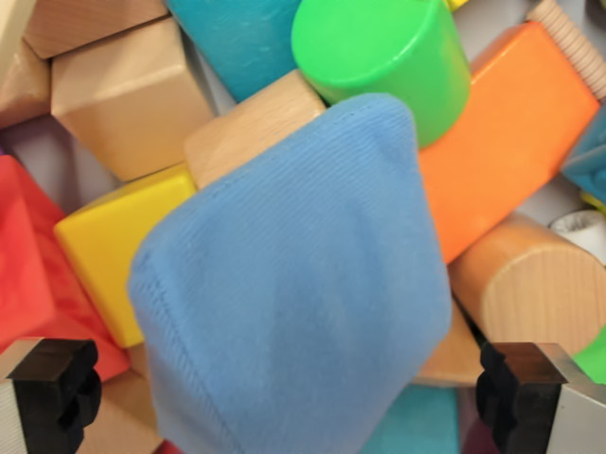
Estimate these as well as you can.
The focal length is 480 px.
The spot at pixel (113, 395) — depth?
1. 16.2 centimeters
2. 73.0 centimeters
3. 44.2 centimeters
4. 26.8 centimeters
1.

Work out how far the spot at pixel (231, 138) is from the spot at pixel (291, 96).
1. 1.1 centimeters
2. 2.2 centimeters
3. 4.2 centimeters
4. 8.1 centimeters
2.

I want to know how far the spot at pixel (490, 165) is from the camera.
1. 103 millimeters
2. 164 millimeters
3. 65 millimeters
2.

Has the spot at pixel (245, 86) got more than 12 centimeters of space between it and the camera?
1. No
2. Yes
2.

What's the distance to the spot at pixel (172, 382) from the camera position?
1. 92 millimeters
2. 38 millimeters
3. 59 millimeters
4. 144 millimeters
1.

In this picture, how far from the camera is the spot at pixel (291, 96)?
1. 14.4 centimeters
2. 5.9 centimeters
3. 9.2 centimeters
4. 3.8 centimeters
1.

